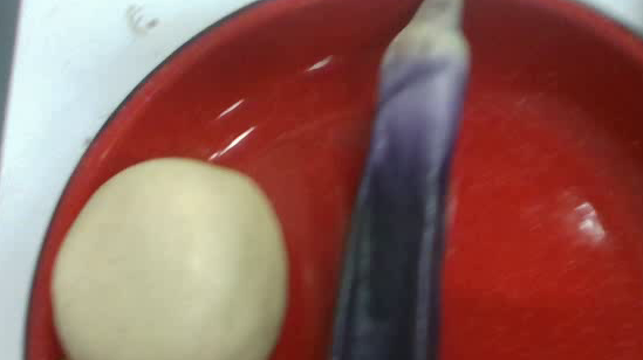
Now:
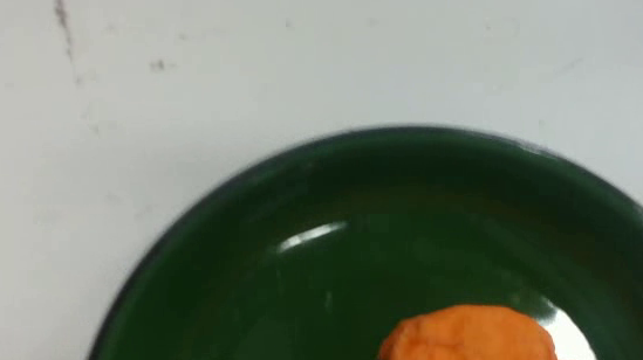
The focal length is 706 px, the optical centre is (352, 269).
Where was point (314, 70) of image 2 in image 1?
out of view
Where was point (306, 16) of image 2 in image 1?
out of view
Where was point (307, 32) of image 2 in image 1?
out of view
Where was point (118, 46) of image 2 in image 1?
out of view
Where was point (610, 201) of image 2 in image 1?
out of view
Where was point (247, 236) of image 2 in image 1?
out of view
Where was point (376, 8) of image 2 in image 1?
out of view
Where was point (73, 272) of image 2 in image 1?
out of view
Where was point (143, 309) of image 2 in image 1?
out of view
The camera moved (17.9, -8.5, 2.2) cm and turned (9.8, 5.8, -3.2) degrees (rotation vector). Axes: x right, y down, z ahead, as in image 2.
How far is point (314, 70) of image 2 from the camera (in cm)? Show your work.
Match in image 1: out of view, so can't triangulate
Estimated depth ≈ 31.4 cm
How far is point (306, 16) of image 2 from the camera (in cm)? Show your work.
Match in image 1: out of view, so can't triangulate
Estimated depth ≈ 32.5 cm
